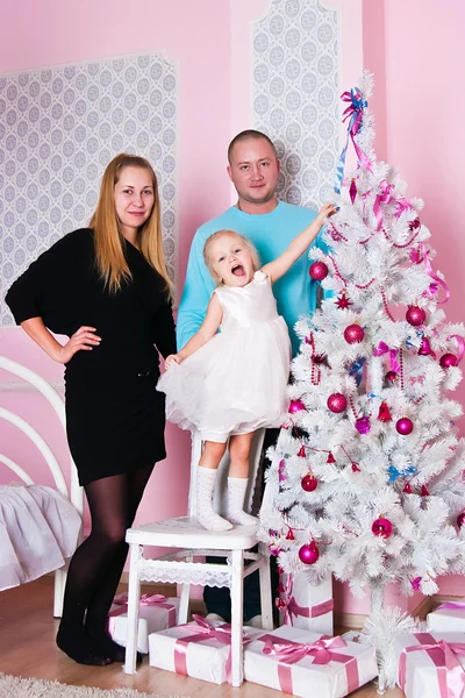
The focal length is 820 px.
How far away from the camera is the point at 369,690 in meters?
2.27

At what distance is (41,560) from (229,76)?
2155 millimetres

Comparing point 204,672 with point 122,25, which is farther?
point 122,25

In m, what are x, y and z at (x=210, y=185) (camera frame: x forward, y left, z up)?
(3.58, 0.09, 0.71)

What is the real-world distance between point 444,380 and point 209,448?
0.74m

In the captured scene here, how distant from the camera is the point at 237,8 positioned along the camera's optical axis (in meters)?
3.25

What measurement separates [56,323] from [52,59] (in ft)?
6.36

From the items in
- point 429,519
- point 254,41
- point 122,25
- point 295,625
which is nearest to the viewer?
point 429,519

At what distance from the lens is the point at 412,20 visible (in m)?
3.29

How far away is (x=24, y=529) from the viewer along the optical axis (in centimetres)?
275

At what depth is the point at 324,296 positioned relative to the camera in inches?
109

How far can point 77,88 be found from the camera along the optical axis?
388 cm

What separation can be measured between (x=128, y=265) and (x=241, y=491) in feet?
2.57

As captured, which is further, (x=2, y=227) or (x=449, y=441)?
(x=2, y=227)

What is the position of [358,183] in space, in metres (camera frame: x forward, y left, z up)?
(2.47, -0.38, 0.50)

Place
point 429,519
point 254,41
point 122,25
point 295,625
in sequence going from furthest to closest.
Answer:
point 122,25 → point 254,41 → point 295,625 → point 429,519

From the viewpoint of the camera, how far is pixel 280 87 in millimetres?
3168

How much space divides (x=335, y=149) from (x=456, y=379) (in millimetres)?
1118

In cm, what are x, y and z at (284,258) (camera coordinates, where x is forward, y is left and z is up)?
(258, -16, 28)

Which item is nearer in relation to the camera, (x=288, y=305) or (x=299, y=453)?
(x=299, y=453)

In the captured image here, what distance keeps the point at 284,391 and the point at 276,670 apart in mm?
789

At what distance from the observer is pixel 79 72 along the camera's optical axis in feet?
12.7

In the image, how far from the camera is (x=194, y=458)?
9.21 ft
